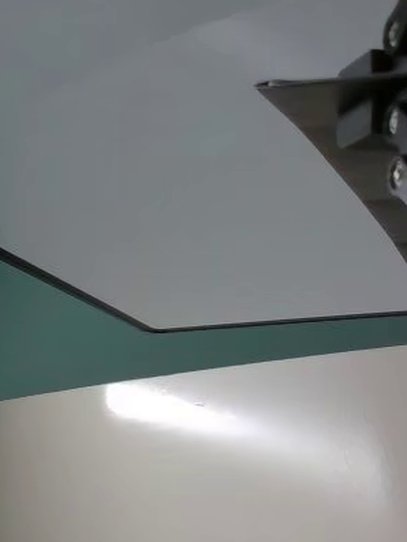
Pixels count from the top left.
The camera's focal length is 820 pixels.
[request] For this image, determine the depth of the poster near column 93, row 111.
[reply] 48.0 centimeters from the camera.
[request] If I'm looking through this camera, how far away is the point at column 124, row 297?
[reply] About 83.0 centimeters.
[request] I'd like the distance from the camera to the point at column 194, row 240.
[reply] About 66.4 centimeters from the camera.
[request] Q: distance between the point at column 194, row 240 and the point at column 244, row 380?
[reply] Best guess: 77.5 centimeters.
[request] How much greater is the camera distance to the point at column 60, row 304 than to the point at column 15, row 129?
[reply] 135.2 centimeters more distance.
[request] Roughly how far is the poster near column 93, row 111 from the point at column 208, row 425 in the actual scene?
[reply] They're about 101.4 centimeters apart.
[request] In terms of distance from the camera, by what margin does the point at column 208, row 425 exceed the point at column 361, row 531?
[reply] The point at column 208, row 425 is farther by 23.8 centimeters.
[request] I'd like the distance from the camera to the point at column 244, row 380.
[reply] 140.6 centimeters or so.
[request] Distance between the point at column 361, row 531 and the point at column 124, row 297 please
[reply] Looks like 59.2 centimeters.
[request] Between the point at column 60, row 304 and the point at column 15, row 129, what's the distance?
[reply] About 137.7 centimeters, straight-line.
